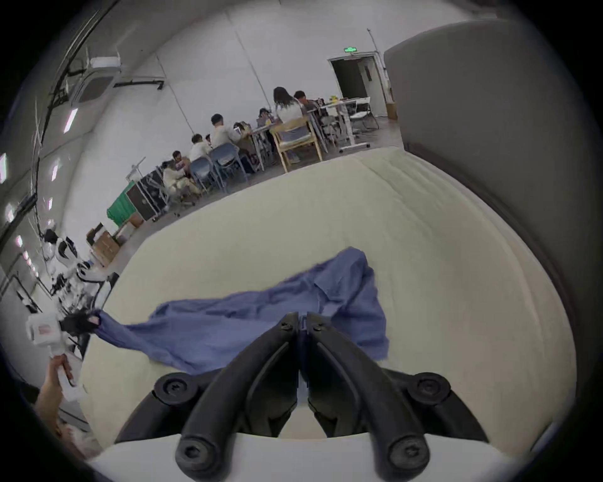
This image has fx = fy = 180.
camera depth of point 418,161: 0.582 m
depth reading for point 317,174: 0.766 m
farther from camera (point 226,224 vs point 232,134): point 232,134
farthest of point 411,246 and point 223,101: point 223,101
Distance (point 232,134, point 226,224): 2.351 m
